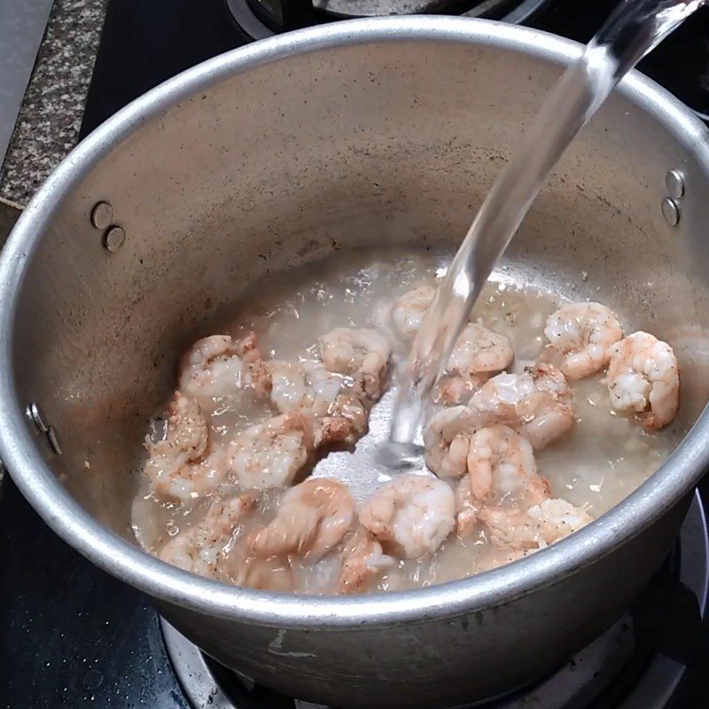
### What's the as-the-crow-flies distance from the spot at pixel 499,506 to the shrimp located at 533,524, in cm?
2.7 centimeters

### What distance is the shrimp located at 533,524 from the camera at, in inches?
20.6 inches

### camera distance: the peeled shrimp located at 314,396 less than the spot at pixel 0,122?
yes

